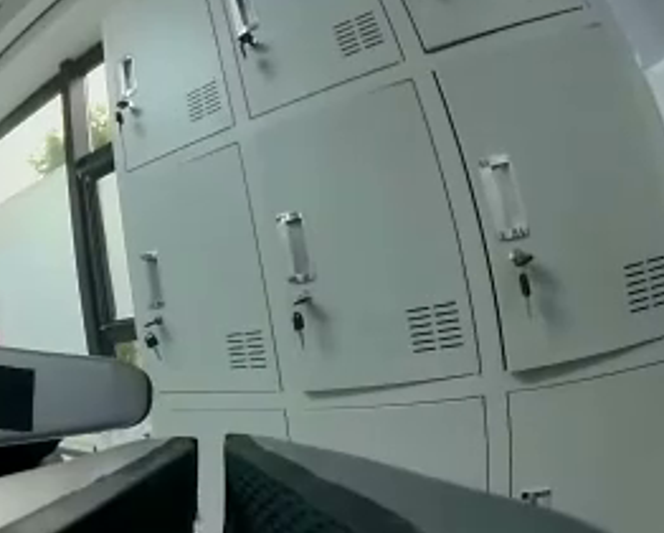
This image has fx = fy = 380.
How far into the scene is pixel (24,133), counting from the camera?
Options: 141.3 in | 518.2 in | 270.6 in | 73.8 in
73.8 in
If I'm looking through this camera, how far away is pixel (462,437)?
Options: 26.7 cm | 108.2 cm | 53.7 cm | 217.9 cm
53.7 cm
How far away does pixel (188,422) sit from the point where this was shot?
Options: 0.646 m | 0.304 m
0.646 m
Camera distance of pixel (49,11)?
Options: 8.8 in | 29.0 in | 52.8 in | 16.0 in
52.8 in
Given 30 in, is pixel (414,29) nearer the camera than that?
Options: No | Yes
Yes
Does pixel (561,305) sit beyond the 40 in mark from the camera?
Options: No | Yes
No
